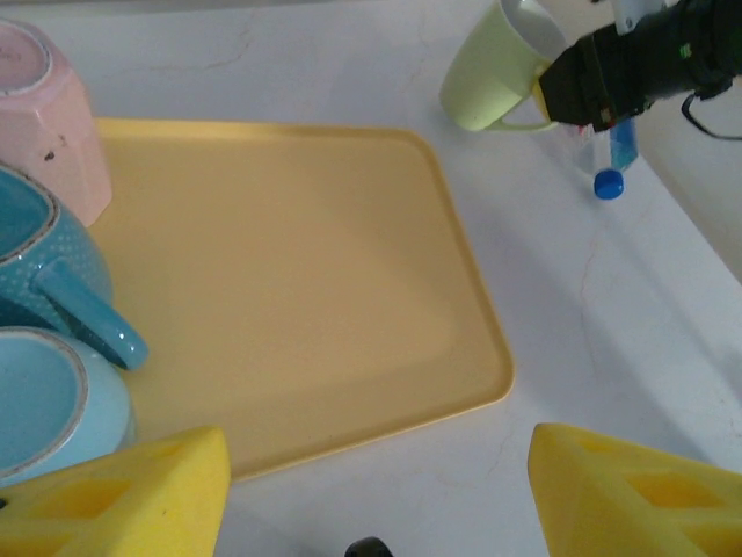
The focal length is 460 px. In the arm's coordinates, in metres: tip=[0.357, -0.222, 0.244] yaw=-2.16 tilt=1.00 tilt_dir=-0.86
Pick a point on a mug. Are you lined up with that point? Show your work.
Mug: at (493, 72)
Spot straight below the gripper: (240, 497)
Offset right in the picture ~ 0.161 m
Offset up in the picture ~ 0.335 m
Picture right, in the arm's axes = (cos(yaw), sin(yaw)) = (cos(-2.16), sin(-2.16)) = (-0.556, -0.831)
Picture up, in the arm's axes = (-sin(yaw), cos(yaw)) = (0.831, -0.556)
Move = offset right * picture right + offset up * picture up = 0.161 * (-0.556, -0.831) + 0.335 * (0.831, -0.556) = (0.189, -0.320) m
New position = tip + move = (0.357, -0.222) + (0.189, -0.320) = (0.546, -0.542) m
Length of the move = sqrt(0.189**2 + (-0.320)**2) = 0.372 m
Lined up (within 0.02 m)? 0.372 >= 0.02, so no
